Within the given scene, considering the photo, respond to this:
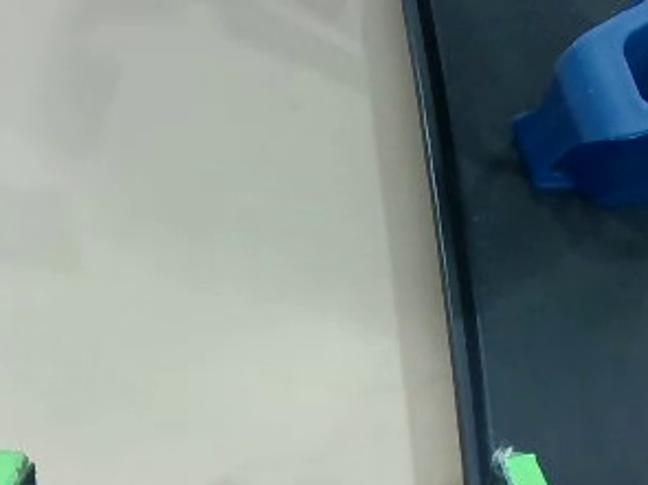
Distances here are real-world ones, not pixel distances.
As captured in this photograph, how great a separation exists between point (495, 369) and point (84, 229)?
0.476 feet

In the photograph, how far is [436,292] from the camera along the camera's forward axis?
0.27 m

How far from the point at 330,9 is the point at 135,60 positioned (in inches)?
2.83

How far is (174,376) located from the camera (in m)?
0.25

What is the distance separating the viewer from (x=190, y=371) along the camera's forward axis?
0.818ft

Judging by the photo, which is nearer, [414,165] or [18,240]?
[18,240]

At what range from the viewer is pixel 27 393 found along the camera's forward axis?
0.24m

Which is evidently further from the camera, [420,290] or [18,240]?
[420,290]

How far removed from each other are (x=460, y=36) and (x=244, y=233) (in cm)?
10.7

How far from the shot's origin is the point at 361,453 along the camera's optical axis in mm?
256

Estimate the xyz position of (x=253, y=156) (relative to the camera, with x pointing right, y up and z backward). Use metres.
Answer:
(-0.023, 0.029, -0.264)

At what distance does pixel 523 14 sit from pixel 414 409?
0.499ft

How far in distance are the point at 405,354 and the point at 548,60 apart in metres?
0.12

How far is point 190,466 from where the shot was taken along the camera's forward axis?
24.5 cm

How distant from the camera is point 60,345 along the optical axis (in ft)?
0.80

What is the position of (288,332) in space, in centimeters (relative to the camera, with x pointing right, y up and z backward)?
(-1.1, -2.9, -25.7)

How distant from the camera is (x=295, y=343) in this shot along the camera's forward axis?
257 mm

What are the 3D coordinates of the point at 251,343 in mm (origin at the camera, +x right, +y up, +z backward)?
(-23, -33, -254)

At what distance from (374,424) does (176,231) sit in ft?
0.30

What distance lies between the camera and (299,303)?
0.26 metres
